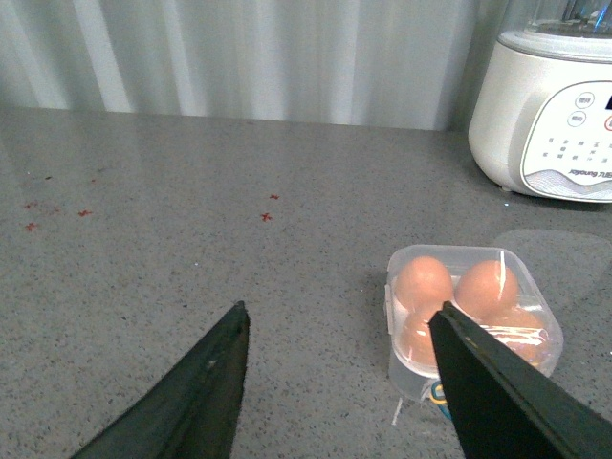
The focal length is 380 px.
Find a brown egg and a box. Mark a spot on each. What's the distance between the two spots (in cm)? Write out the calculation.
Brown egg: pixel (424, 282), depth: about 26.1 cm
Box: pixel (534, 337), depth: about 22.0 cm
Gap in the image plane: about 5.8 cm
Depth gap = 26.1 - 22.0 = 4.1 cm
Straight-line distance = sqrt(gap in the image plane^2 + depth gap^2) = sqrt(5.8^2 + 4.1^2) = 7.1 cm
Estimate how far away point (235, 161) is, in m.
0.566
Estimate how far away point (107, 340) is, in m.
0.286
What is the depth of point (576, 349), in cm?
28.9
